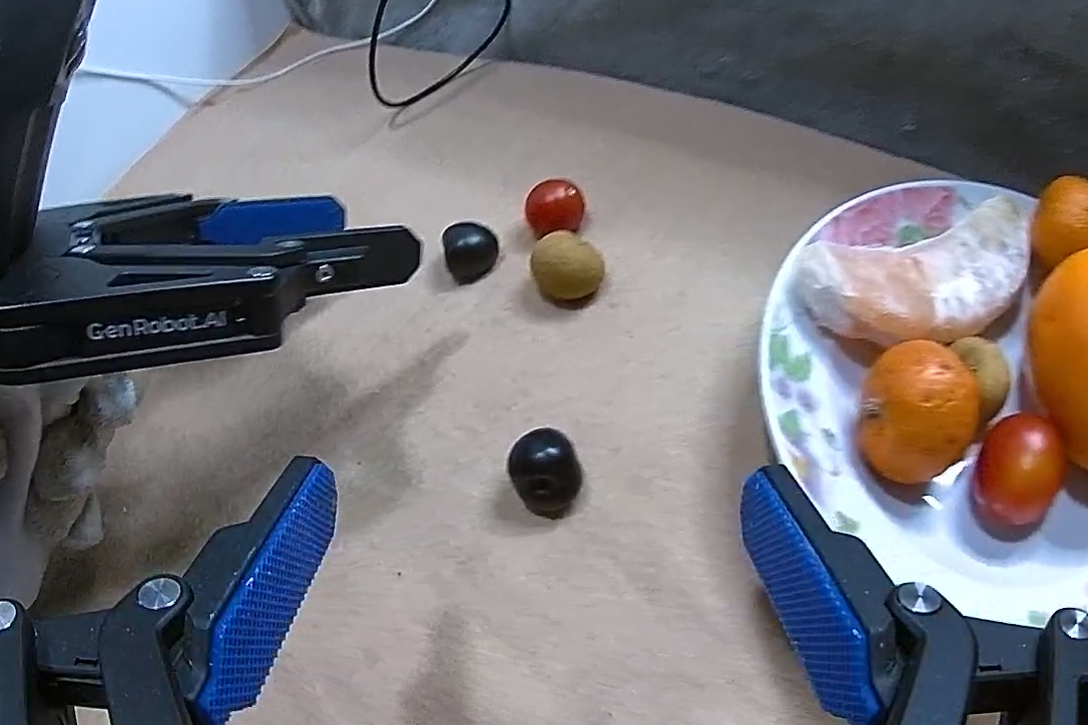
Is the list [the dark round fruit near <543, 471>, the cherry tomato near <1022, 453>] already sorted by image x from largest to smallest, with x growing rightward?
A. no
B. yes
A.

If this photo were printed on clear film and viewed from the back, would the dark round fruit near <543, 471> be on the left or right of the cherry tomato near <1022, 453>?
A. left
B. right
B.

